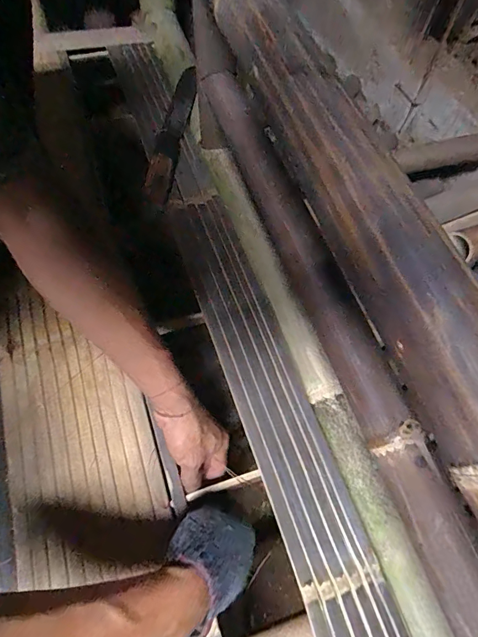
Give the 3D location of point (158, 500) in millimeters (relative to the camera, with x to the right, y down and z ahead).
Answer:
(-88, 200, 415)

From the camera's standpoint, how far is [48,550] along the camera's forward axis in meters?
0.390

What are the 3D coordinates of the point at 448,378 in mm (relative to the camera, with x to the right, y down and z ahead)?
(115, 33, 208)

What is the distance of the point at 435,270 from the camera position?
22.2cm

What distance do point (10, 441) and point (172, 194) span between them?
1.329ft

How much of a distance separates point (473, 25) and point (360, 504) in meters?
1.363

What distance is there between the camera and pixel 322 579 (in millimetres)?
388

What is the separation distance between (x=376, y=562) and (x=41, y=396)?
415mm

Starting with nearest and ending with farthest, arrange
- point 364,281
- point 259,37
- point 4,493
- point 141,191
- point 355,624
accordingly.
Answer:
point 364,281 < point 259,37 < point 355,624 < point 4,493 < point 141,191

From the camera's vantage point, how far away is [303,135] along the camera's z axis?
286mm

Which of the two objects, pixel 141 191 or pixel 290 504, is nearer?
pixel 290 504

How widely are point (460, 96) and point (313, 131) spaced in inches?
34.63

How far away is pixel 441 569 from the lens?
0.294 meters

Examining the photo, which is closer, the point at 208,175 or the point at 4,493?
the point at 4,493

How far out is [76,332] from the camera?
19.17 inches

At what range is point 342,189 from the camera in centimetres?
25.7

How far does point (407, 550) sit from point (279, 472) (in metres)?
0.153

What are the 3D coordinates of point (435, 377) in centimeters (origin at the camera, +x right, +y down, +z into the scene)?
(11.1, 3.3, 21.4)

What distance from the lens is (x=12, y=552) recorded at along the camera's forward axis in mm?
384

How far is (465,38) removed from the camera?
1.068m

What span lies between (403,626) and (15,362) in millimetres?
512

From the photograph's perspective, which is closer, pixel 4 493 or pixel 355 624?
pixel 355 624

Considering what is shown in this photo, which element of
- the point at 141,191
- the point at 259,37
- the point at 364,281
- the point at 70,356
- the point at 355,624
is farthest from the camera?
the point at 141,191
